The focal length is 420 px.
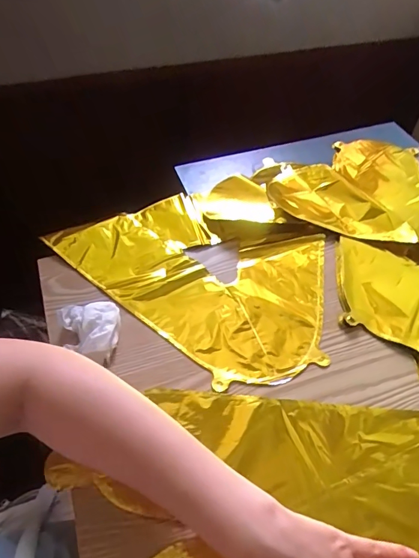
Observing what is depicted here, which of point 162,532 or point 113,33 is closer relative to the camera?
point 162,532

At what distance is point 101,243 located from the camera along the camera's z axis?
1.750 feet

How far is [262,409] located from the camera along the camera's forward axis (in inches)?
15.62

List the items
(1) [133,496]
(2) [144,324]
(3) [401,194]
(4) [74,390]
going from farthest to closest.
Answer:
(3) [401,194] → (2) [144,324] → (1) [133,496] → (4) [74,390]

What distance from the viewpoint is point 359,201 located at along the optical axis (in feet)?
1.898

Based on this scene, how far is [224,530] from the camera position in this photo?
0.910 ft

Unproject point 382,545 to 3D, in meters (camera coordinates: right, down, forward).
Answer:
(0.130, 0.200, 0.319)

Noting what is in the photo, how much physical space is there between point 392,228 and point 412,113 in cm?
62.9

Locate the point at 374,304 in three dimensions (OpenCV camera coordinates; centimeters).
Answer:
(18.3, 2.8, 47.0)

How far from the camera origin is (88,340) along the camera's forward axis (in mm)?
422

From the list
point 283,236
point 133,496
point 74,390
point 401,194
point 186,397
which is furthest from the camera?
point 401,194

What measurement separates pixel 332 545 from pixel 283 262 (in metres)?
0.300

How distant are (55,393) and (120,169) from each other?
2.875 feet

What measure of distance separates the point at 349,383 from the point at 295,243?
0.191m

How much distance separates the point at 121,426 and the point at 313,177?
17.90 inches

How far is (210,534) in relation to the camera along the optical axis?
27.8 cm

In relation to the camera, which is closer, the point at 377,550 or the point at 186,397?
the point at 377,550

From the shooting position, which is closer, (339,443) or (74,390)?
(74,390)

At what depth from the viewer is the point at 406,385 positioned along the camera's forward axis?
0.416 metres

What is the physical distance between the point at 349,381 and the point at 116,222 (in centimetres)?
34.3

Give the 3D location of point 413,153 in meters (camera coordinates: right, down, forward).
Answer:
(0.320, -0.197, 0.666)

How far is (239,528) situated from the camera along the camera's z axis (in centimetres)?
27.7

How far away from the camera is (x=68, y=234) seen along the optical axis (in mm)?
537
